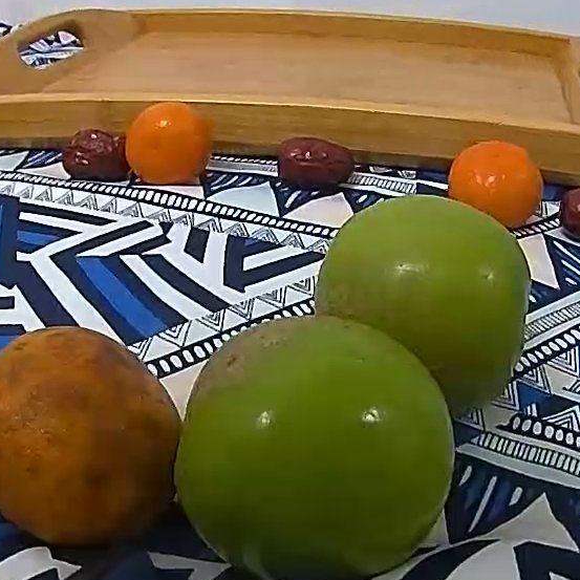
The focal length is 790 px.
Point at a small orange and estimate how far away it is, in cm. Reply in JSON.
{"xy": [495, 177], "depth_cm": 27.7}
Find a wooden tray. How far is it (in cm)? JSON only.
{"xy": [507, 87], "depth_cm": 43.0}
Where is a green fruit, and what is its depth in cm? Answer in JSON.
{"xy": [315, 447], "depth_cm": 13.8}
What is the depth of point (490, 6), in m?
0.69
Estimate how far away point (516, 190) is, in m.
0.28
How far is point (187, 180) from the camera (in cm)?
30.1
